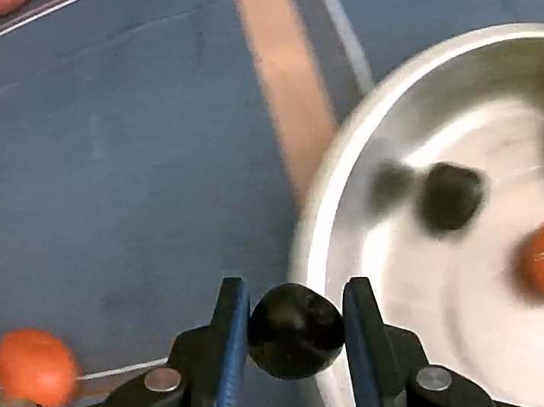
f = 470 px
For a 10 mm opening, is the small dark fruit narrow enough? Answer yes or no. Answer: No.
distance from the metal bowl at pixel column 347, row 137 to the small dark fruit at pixel column 297, row 342? Answer: 89 mm.
the depth at the metal bowl? Answer: 176 mm.
